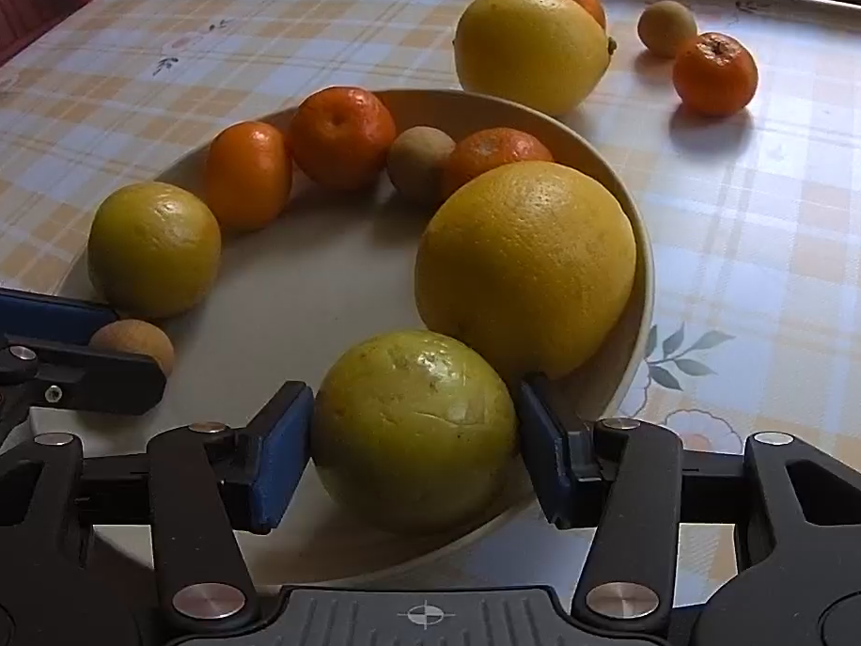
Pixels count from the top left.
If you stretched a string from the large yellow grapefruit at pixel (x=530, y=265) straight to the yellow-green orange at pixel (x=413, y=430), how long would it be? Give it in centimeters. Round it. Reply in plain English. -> The large yellow grapefruit at pixel (x=530, y=265) and the yellow-green orange at pixel (x=413, y=430) are 6 centimeters apart.
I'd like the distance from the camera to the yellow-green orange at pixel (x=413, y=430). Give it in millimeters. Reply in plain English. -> The camera sees the yellow-green orange at pixel (x=413, y=430) at a depth of 121 millimeters.
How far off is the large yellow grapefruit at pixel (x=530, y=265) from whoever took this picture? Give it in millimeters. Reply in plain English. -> Along the camera's viewing axis, the large yellow grapefruit at pixel (x=530, y=265) is 161 millimeters out.
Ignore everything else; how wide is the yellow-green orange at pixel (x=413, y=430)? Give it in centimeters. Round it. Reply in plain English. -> The physical width of the yellow-green orange at pixel (x=413, y=430) comes out to 4 centimeters.
